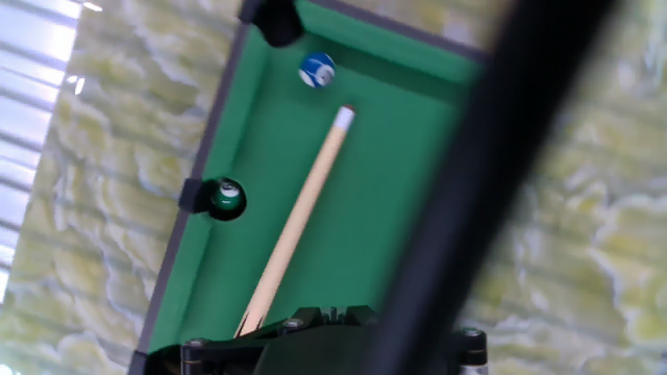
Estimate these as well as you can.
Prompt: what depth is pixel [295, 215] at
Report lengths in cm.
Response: 36.1 cm

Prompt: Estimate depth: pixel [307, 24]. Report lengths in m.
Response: 0.351 m

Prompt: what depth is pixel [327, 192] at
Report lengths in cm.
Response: 37.9 cm

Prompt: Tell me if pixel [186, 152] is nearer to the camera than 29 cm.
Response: nope

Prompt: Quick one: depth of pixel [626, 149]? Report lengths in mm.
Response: 411 mm

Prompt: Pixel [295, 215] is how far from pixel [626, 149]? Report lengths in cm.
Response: 29.4 cm

